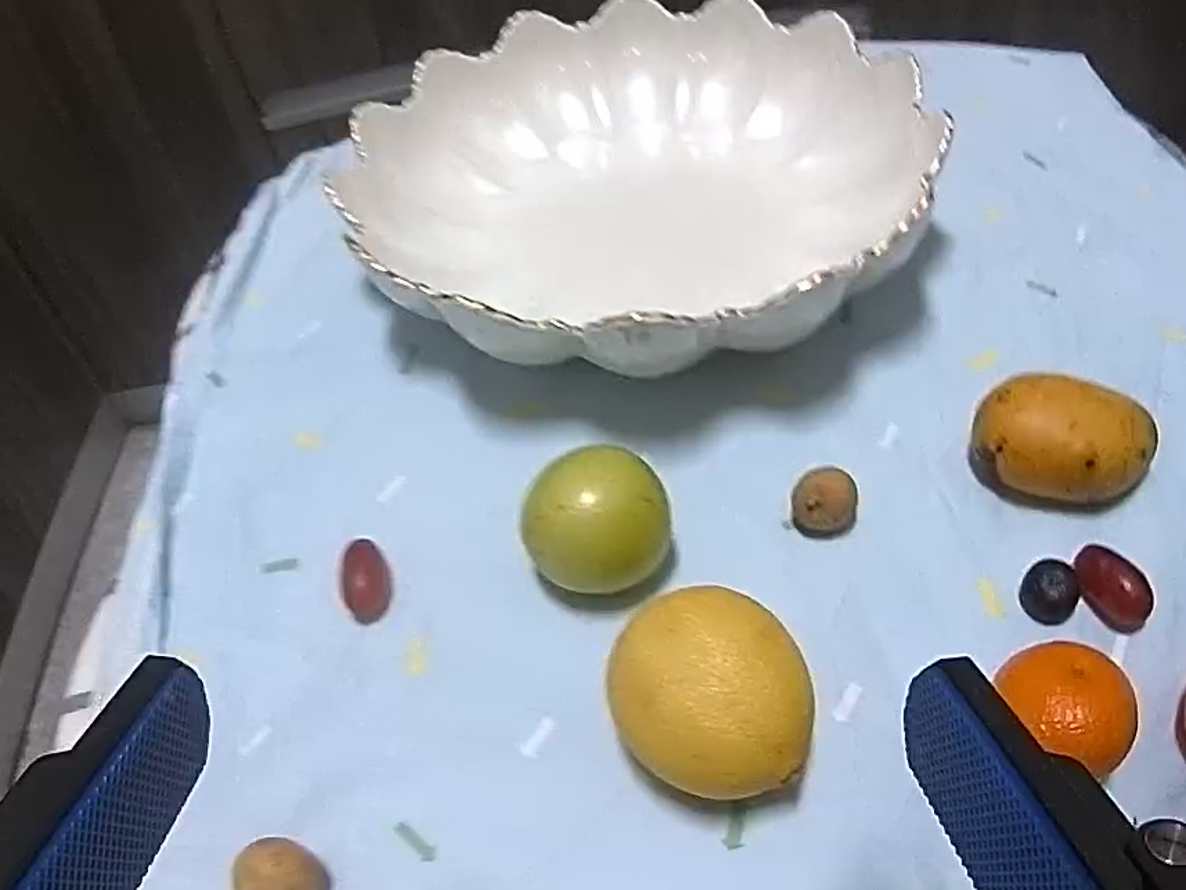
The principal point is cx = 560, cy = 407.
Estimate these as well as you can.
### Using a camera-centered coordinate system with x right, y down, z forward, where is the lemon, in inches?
(1.5, 2.6, 8.0)

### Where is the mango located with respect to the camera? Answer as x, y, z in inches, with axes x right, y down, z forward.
(6.8, 0.2, 10.0)

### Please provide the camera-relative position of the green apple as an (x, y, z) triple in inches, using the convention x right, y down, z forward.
(0.5, 1.2, 10.2)

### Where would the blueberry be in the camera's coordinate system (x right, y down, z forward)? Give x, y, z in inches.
(6.3, 2.1, 9.4)

